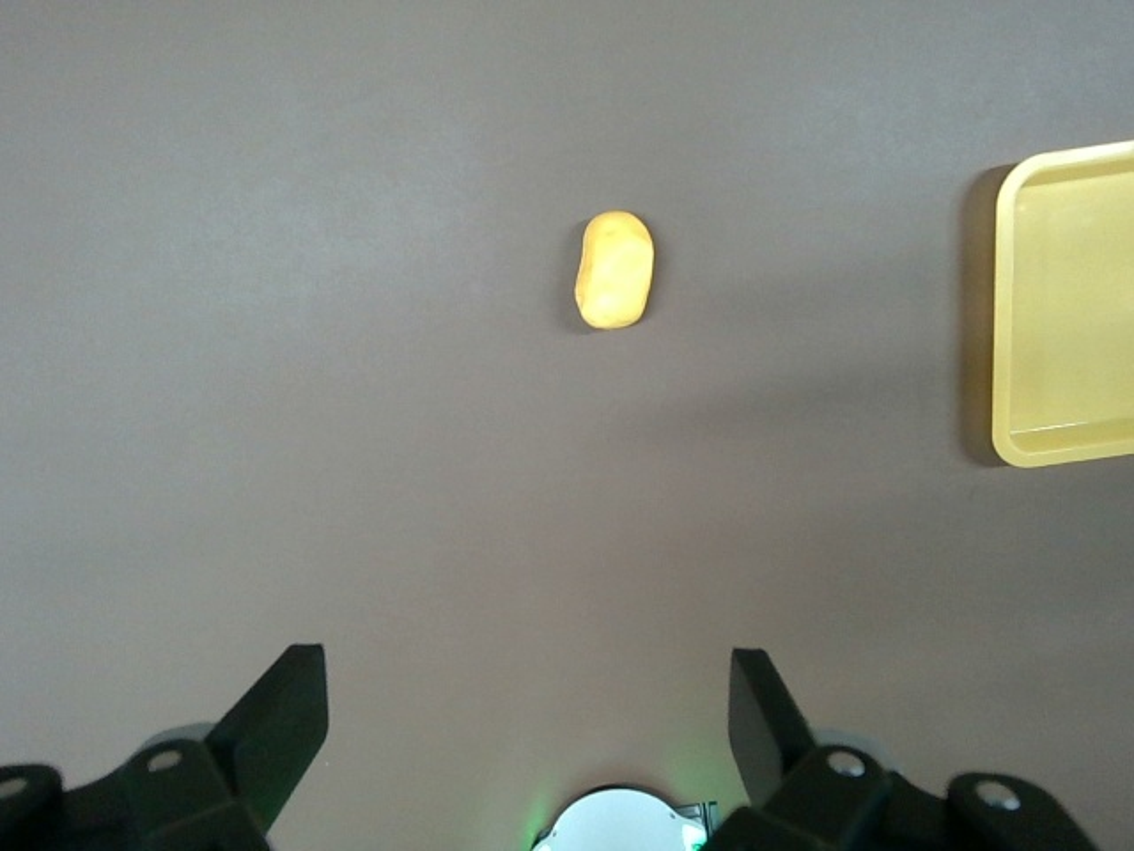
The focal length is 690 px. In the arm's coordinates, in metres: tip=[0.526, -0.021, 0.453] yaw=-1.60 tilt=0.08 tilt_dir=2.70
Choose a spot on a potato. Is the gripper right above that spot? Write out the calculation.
Potato: at (615, 272)
Where the gripper would land: (577, 421)
Error right in the image ≈ 0.033 m
Error up in the image ≈ 0.125 m
Image right, in the arm's axes = (cos(yaw), sin(yaw)) = (cos(-1.60), sin(-1.60)) = (-0.029, -1.000)
Image up, in the arm's axes = (-sin(yaw), cos(yaw)) = (1.000, -0.029)
Move = error right × image right + error up × image up = 0.033 × (-0.029, -1.000) + 0.125 × (1.000, -0.029) = (0.124, -0.037) m
Goal = tip + move = (0.526, -0.021) + (0.124, -0.037) = (0.650, -0.058) m
Length of the move = √(0.124² + (-0.037)²) = 0.129 m
Lined up (within 0.02 m)? 0.129 ≥ 0.02, so no
